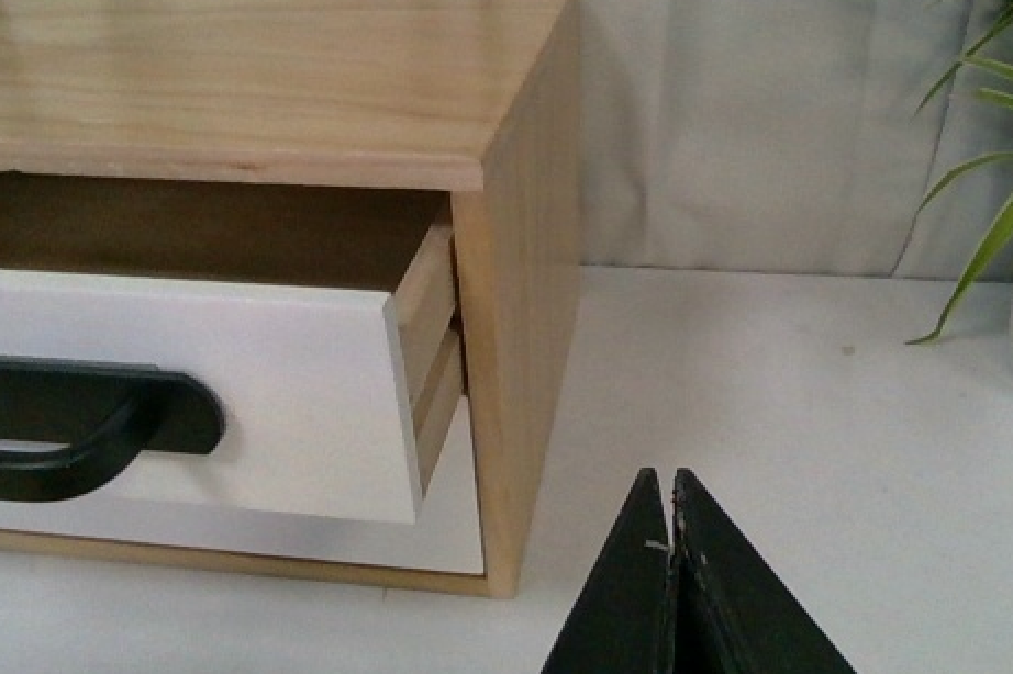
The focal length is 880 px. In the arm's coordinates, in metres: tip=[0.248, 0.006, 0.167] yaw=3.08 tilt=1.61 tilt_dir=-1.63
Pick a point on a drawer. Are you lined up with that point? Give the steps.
Drawer: at (304, 304)
Spot straight below the gripper: below the image
Gap right in the image ≈ -0.079 m
Gap up in the image ≈ 0.120 m
Image right, in the arm's axes = (cos(yaw), sin(yaw)) = (cos(3.08), sin(3.08)) = (-0.998, 0.062)
Image up, in the arm's axes = (-sin(yaw), cos(yaw)) = (-0.062, -0.998)
Move = gap right × image right + gap up × image up = -0.079 × (-0.998, 0.062) + 0.120 × (-0.062, -0.998) = (0.071, -0.125) m
Target = tip + move = (0.248, 0.006) + (0.071, -0.125) = (0.319, -0.119) m
Length of the move = √(0.071² + (-0.125)²) = 0.144 m
Lined up (within 0.02 m)? 0.144 ≥ 0.02, so no
